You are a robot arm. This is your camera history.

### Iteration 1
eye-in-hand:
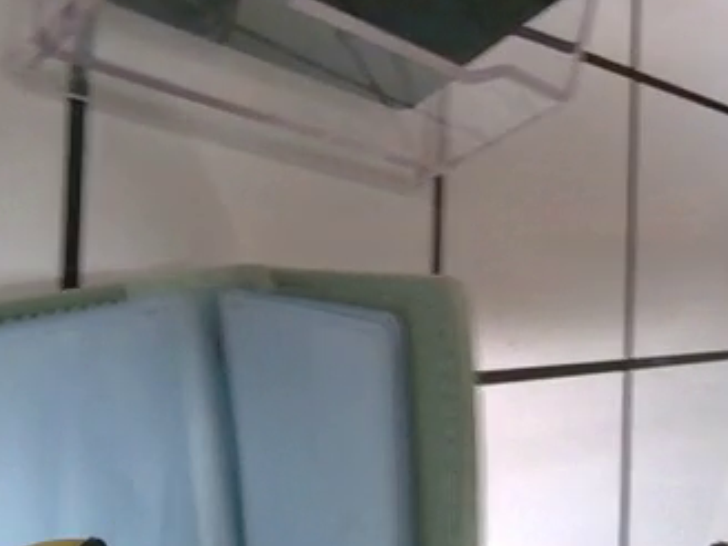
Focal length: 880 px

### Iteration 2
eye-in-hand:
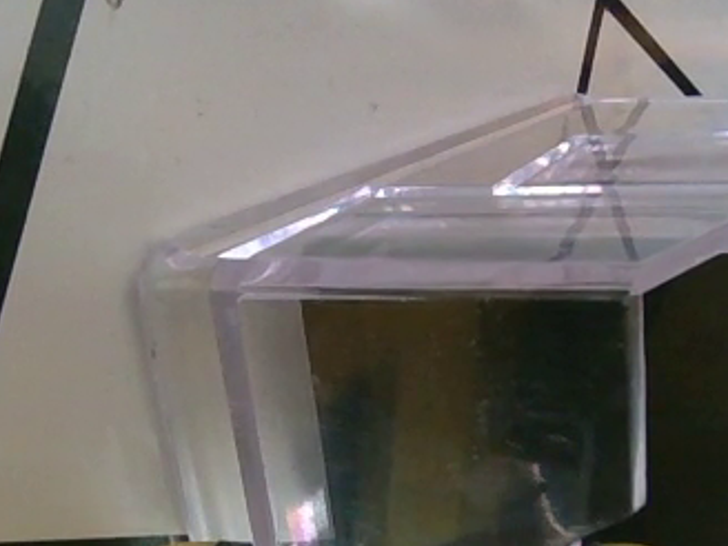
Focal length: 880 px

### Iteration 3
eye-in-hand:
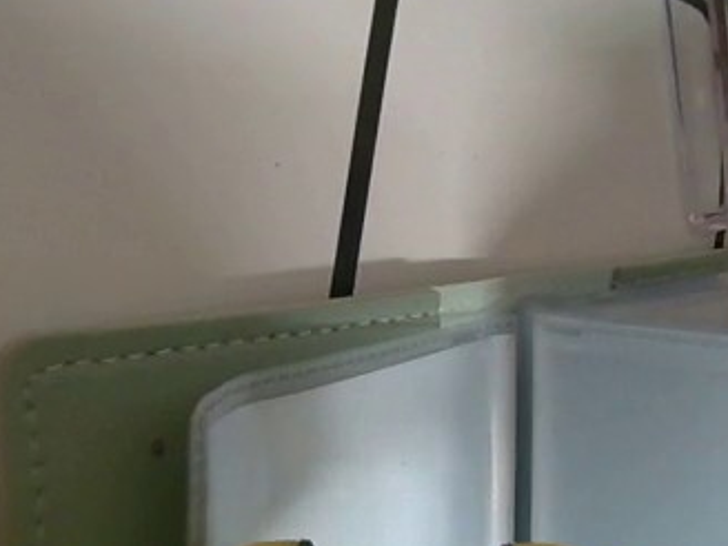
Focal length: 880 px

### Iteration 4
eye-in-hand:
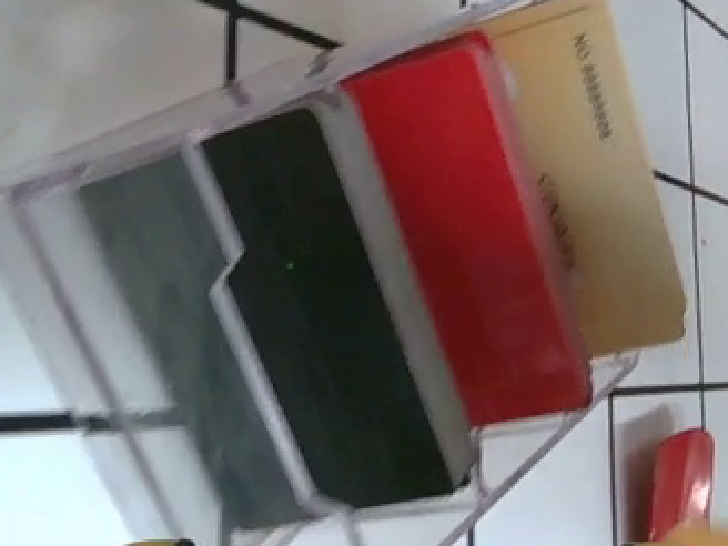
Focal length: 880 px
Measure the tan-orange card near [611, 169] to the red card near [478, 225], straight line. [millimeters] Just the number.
43

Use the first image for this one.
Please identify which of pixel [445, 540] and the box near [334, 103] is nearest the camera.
pixel [445, 540]

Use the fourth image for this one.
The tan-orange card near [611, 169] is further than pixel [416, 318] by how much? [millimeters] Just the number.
32

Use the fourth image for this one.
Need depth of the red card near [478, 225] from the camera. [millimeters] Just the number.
187

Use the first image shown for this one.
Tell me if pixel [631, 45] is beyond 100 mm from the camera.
yep

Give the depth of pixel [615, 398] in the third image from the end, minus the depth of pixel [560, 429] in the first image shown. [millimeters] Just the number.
-193

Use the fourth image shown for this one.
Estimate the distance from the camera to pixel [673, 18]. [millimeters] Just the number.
438

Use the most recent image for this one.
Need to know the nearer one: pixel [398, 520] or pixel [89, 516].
pixel [89, 516]

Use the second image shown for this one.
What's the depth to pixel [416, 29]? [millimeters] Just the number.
120

